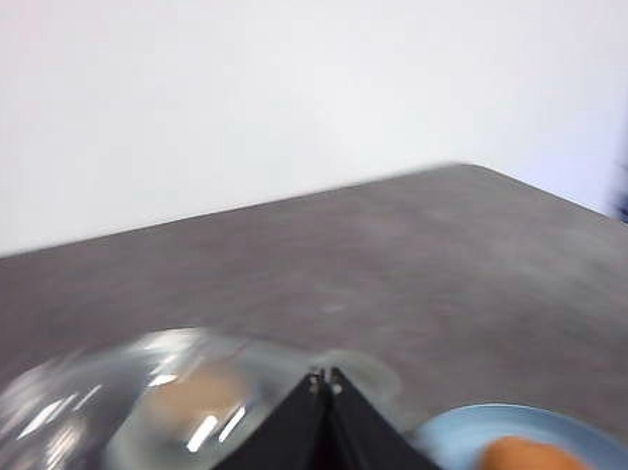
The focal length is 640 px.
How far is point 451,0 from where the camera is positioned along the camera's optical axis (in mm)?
1002

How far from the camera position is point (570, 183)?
1.43 meters

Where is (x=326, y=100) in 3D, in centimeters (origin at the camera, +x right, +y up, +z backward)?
(1.8, 19.6, -94.5)

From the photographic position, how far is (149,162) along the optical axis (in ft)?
2.70

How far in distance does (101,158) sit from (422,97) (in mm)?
528

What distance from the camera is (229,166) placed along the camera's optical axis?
0.90 metres

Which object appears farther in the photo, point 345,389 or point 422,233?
point 422,233

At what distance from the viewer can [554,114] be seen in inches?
50.61

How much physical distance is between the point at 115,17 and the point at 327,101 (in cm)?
32.8

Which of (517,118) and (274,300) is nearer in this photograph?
(274,300)

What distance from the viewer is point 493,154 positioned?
4.040 ft

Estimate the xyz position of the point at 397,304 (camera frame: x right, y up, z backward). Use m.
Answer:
(0.094, -0.079, -0.722)

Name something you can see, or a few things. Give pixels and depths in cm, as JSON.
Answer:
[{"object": "lid", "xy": [44, 429], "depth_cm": 34.0}]

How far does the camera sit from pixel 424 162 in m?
1.13

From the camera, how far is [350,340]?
65.2cm

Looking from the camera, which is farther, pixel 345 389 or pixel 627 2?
pixel 627 2

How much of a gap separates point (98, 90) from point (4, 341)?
302 millimetres

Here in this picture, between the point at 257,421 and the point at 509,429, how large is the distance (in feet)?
1.09
